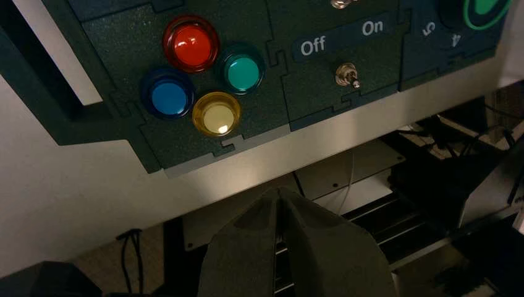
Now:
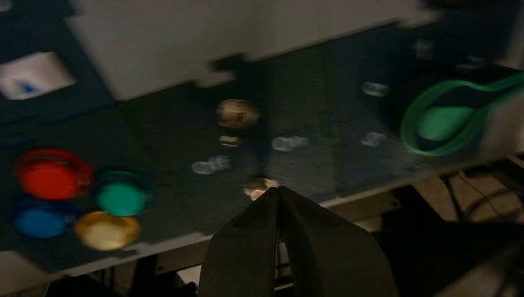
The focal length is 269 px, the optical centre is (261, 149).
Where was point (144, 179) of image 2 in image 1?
[260, 58]
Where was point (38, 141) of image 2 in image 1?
[186, 7]
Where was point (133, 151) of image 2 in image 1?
[259, 25]
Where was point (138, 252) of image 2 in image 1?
[234, 147]
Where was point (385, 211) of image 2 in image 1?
[393, 165]
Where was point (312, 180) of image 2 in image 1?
[383, 70]
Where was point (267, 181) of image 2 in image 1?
[351, 67]
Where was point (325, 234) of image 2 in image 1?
on the gripper
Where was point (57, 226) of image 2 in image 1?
[182, 103]
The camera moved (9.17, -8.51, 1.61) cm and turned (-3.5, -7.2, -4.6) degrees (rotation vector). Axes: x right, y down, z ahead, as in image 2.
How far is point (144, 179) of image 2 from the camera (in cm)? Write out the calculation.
In image 1: (260, 58)
Lens distortion: small
Corrected for the turn = (260, 58) rotated by (3.5, 7.2, 4.6) degrees = (303, 40)
Disparity in x = 303 − 144 = 159 px
Pixels from centre = 303 − 261 = 42 px
Depth = (focal length × move right − pixels from centre × move ahead) ÷ disparity = (269 × 9.17 − 42 × 1.61) ÷ 159 = (2466.73 − 67.62) ÷ 159 = 2399.11 ÷ 159 = 15.1 cm
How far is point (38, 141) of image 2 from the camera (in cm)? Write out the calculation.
In image 1: (186, 7)
Lens distortion: small
Corrected for the turn = (186, 7) rotated by (3.5, 7.2, 4.6) degrees = (232, -15)
Disparity in x = 232 − 38 = 194 px
Pixels from centre = 232 − 261 = -29 px
Depth = (focal length × move right − pixels from centre × move ahead) ÷ disparity = (269 × 9.17 − (-29) × 1.61) ÷ 194 = (2466.73 − (-46.69)) ÷ 194 = 2513.42 ÷ 194 = 13.0 cm
